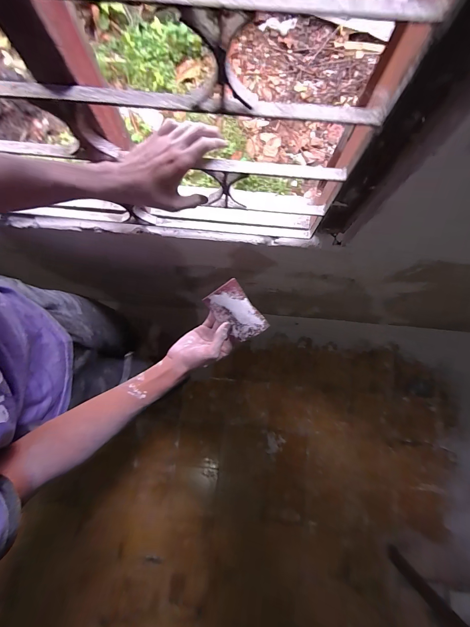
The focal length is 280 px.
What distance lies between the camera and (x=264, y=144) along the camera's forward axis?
1.74 m

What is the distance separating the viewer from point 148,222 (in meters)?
0.60

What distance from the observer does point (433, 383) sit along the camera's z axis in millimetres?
1394

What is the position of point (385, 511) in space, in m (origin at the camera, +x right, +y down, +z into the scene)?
(0.647, 0.849, 1.224)

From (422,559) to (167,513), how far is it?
1.09 metres

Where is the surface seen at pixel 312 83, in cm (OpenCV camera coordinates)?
(48.2, -141.9, 176.0)

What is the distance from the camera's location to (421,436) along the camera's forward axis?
1337 mm

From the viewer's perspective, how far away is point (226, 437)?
1.33 metres

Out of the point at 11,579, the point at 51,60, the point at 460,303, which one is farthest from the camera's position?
the point at 11,579

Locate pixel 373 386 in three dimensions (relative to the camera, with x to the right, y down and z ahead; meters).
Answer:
(0.662, 0.348, 1.360)

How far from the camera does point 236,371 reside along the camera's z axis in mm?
1388

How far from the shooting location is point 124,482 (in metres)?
1.31

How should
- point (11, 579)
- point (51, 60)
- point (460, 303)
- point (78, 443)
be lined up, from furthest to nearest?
point (11, 579) → point (460, 303) → point (78, 443) → point (51, 60)

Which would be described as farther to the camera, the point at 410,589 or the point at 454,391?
the point at 454,391

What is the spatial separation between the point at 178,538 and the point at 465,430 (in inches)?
57.38

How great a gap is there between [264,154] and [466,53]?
165.0cm

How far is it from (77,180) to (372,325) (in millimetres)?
1393

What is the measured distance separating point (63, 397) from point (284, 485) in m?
1.15

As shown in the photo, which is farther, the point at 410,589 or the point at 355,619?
the point at 355,619

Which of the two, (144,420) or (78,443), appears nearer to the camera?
(78,443)

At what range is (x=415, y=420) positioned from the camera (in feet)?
4.43

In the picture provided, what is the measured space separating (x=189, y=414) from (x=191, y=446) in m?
0.15

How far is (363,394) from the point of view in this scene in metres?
1.35
